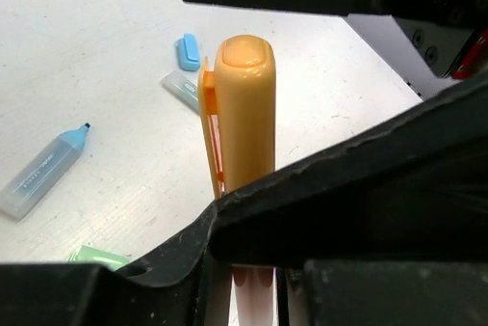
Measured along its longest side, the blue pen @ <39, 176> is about 0.102 metres.
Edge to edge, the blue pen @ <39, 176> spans 0.025 metres.
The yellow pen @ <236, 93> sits 0.082 metres from the camera.
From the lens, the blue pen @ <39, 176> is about 0.307 metres away.
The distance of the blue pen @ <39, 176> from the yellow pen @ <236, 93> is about 0.289 metres.
